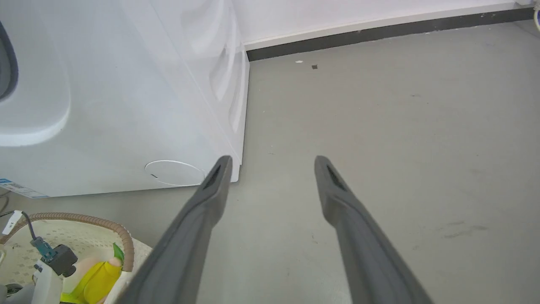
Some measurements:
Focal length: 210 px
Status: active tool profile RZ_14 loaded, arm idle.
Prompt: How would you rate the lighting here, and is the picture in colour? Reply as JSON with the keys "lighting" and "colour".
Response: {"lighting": "bright and even", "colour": true}

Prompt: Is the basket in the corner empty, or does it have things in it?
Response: It has things in it.

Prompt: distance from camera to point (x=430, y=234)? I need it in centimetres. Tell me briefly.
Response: About 36.2cm from the camera.

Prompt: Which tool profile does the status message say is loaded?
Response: The loaded tool profile is RZ_14.

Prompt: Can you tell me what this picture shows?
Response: Two grey gripper fingers reach over a plain grey floor, with a white appliance against a pale wall and a cream basket of odds and ends at the lower left.

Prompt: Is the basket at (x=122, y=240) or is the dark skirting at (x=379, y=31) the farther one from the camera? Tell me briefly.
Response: Farther: the dark skirting

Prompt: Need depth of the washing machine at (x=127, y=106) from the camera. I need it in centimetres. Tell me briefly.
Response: 26.8cm.

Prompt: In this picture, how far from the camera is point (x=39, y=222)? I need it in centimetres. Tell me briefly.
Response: Roughly 35.5cm.

